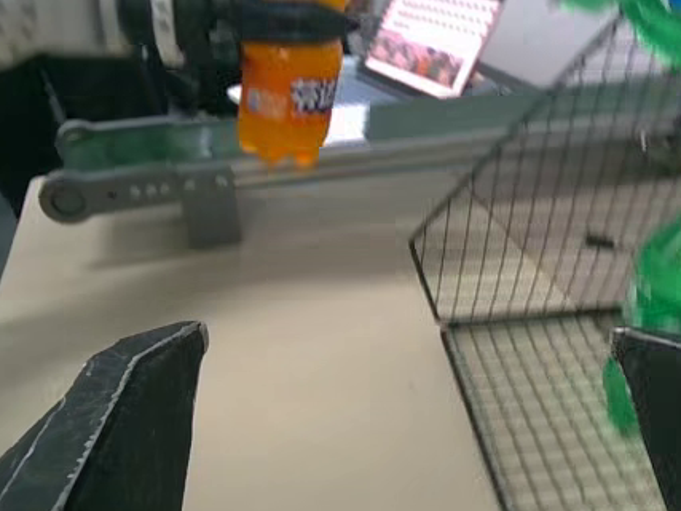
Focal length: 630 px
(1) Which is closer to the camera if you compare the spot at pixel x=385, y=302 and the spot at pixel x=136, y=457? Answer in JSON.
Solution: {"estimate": "spot at pixel x=136, y=457"}
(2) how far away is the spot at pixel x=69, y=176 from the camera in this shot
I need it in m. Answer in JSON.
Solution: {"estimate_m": 0.422}
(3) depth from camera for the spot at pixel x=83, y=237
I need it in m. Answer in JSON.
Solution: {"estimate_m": 0.488}
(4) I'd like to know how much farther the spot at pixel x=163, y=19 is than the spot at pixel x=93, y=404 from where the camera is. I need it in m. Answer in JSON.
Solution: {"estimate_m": 0.299}
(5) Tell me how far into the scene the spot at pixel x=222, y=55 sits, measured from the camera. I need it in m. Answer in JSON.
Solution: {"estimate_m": 0.385}
